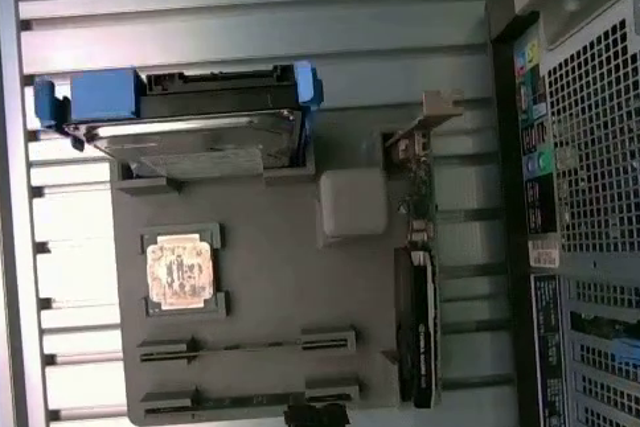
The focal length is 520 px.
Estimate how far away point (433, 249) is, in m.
0.290
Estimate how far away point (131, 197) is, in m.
0.359
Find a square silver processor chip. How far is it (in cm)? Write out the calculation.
Location: (181, 283)
Edges: (178, 234), (181, 308)
Size in pixels = √((181 − 178)² + (308 − 234)²) = 74 px
Actual size ≈ 4.9 cm
Distance = focal length × actual size / size in pixels = 520 × 4.9 / 74 = 34.4 cm
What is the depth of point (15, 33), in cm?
36.7
